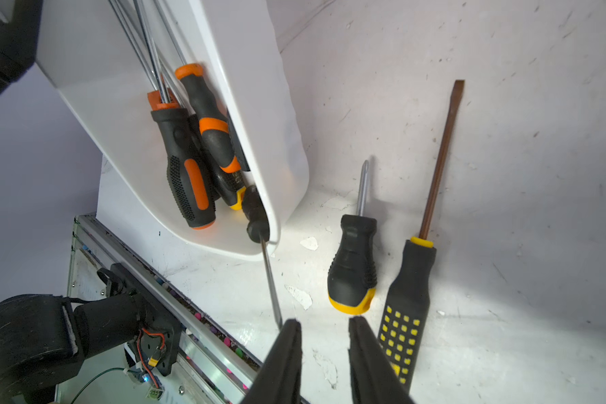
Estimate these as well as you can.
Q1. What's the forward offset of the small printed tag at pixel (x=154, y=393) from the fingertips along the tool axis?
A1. About 9.1 cm.

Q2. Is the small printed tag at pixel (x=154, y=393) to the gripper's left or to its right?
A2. Looks like left.

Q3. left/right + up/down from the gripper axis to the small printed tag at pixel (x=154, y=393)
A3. The gripper should go 21.2 cm to the left and 23.9 cm down.

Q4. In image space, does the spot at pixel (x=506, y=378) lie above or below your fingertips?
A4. The spot at pixel (x=506, y=378) appears below the fingertips in the camera image.

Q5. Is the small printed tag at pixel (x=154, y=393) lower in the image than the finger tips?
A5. Yes.

